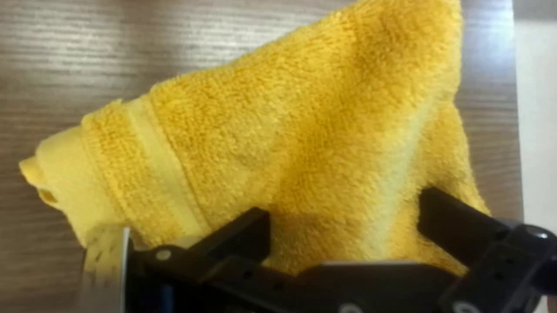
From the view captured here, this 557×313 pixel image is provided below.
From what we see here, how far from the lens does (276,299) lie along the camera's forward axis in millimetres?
76

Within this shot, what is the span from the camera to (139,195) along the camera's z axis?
12.8 cm

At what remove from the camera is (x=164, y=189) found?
0.131 meters

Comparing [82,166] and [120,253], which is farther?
[82,166]

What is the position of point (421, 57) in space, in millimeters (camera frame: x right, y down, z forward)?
(56, -39, 126)

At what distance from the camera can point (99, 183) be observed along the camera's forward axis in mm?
125

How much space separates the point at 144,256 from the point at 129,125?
56 mm

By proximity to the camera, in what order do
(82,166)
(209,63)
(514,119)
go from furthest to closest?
(514,119)
(209,63)
(82,166)

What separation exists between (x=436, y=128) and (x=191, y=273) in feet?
0.374

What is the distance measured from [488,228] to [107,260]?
0.125 meters

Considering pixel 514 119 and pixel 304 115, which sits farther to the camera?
pixel 514 119

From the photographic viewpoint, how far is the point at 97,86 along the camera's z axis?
0.137m

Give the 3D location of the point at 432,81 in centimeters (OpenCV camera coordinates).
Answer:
(6.1, -3.0, 12.8)

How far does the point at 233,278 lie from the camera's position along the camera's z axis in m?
0.085

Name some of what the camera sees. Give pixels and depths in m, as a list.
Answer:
- table [78, 47]: 0.135 m

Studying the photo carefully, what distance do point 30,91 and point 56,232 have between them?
6.0 cm

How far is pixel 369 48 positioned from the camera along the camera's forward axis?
0.132 meters

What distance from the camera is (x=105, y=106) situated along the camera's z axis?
0.137 metres
